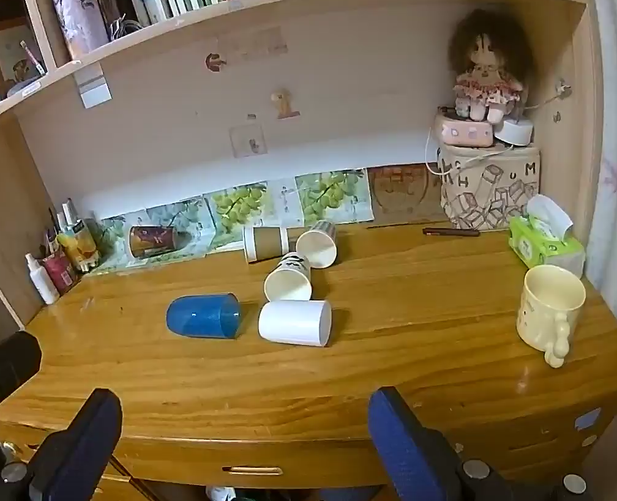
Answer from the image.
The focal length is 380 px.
[request] Checking: how far is the surface at column 375, row 6 from my camera right now, in cm?
[reply] About 61.2 cm
[request] Checking: how far is the surface at column 564, row 254 from my camera right now, in cm?
[reply] About 49.2 cm
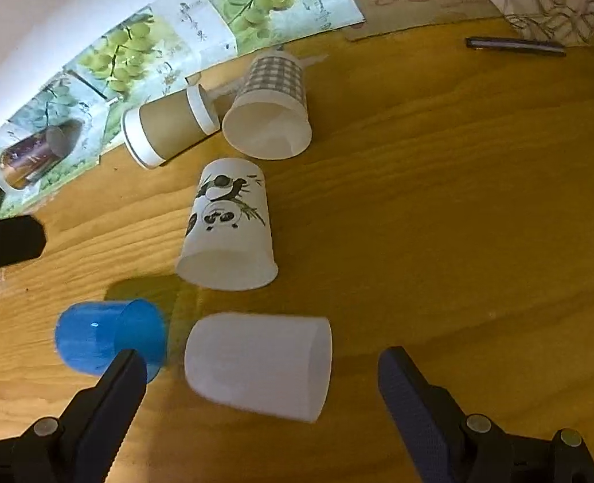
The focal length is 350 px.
[request] Checking: how far is the surface at column 8, row 202 from my camera right now, in cm?
[reply] About 48.1 cm
[request] Checking: how far is the surface at column 481, row 231 from my camera right now, in cm?
[reply] About 23.2 cm
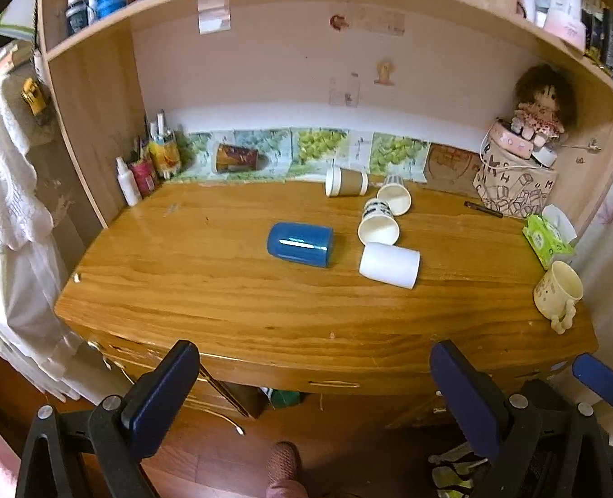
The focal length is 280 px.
[request] Checking: how far is the surface at column 436, row 94 from my camera right now, in cm?
[reply] About 54.4 cm
[request] Checking: how far is the surface at column 278, row 361 from my camera right now, in cm?
[reply] About 34.9 cm
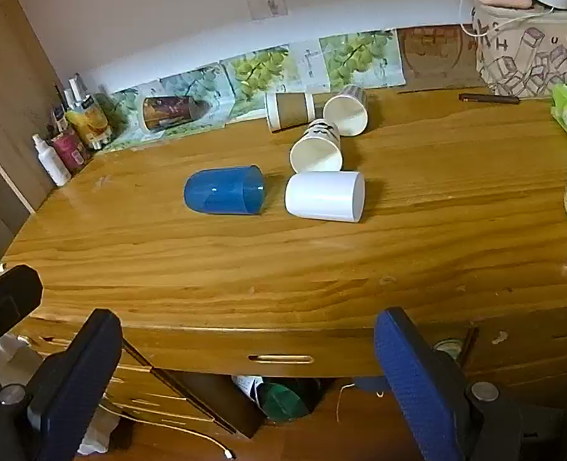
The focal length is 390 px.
[request] Checking: how far is the surface at column 21, row 175 from my camera right now, in cm?
[reply] About 68.5 cm
[request] Checking: how far is the surface at column 455, row 15 from my camera right now, in cm?
[reply] About 60.2 cm
